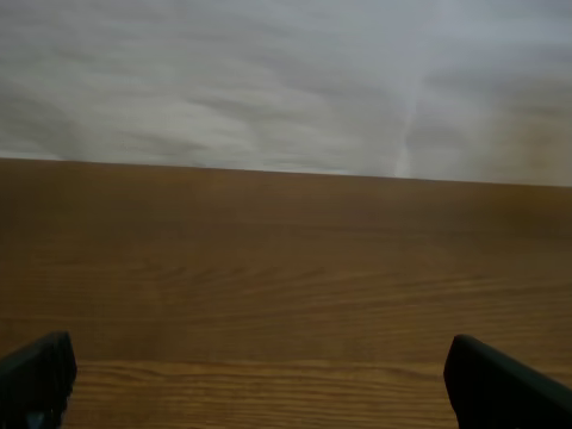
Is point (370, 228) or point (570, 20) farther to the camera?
point (570, 20)

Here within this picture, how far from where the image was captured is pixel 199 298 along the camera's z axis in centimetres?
36.6

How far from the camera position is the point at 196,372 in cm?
29.5

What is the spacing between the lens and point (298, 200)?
0.569 meters

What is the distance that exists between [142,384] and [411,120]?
0.547 meters

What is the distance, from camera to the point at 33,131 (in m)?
0.578

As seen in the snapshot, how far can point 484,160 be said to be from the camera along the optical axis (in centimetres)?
68.4

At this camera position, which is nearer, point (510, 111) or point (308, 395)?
point (308, 395)

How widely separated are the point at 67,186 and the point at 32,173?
80mm

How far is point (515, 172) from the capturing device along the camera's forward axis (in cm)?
70.0

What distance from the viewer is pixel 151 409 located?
264mm

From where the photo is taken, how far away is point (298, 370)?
309 millimetres

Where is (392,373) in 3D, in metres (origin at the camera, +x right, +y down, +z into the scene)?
(0.085, 0.128, 0.317)

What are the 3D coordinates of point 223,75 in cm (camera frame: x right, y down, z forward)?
(-9.4, -20.8, 57.2)

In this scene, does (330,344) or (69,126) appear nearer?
(330,344)

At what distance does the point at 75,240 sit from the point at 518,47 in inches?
26.32

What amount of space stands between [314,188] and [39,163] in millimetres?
443
